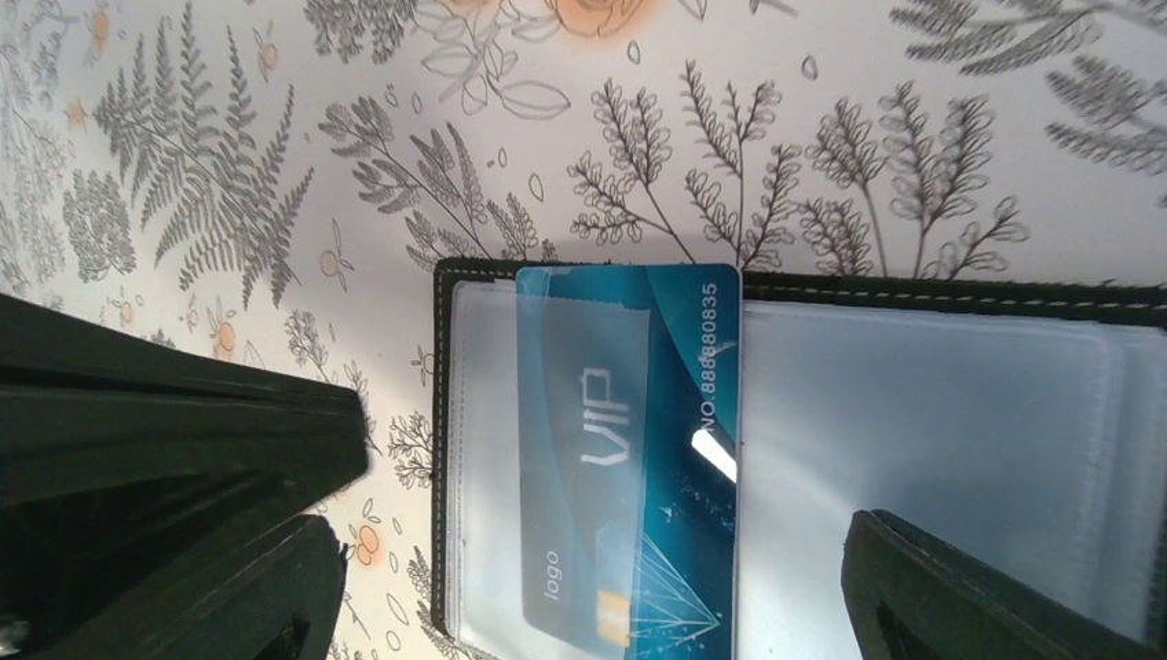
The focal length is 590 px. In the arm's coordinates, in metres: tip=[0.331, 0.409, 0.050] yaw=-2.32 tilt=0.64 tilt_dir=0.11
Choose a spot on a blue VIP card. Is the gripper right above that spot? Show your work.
Blue VIP card: at (629, 329)
Spot straight below the gripper: (662, 501)
Gap right in the picture ~ -0.007 m
Gap up in the picture ~ 0.033 m
Picture right, in the arm's axes = (cos(yaw), sin(yaw)) = (cos(-2.32), sin(-2.32)) = (-0.681, -0.732)
Picture up, in the arm's axes = (-sin(yaw), cos(yaw)) = (0.732, -0.681)
Move = gap right * picture right + gap up * picture up = -0.007 * (-0.681, -0.732) + 0.033 * (0.732, -0.681) = (0.029, -0.017) m
Target = tip + move = (0.331, 0.409) + (0.029, -0.017) = (0.360, 0.392) m
Distance to move = sqrt(0.029**2 + (-0.017)**2) = 0.034 m
Lined up (within 0.02 m)? 0.034 >= 0.02, so no
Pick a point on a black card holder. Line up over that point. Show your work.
Black card holder: at (1112, 305)
Spot straight below the gripper: (662, 501)
Gap right in the picture ~ 0.069 m
Gap up in the picture ~ 0.037 m
Picture right, in the arm's axes = (cos(yaw), sin(yaw)) = (cos(-2.32), sin(-2.32)) = (-0.681, -0.732)
Picture up, in the arm's axes = (-sin(yaw), cos(yaw)) = (0.732, -0.681)
Move = gap right * picture right + gap up * picture up = 0.069 * (-0.681, -0.732) + 0.037 * (0.732, -0.681) = (-0.020, -0.076) m
Target = tip + move = (0.331, 0.409) + (-0.020, -0.076) = (0.311, 0.333) m
Distance to move = sqrt((-0.020)**2 + (-0.076)**2) = 0.079 m
Already lined up (within 0.02 m)? 0.079 >= 0.02, so no
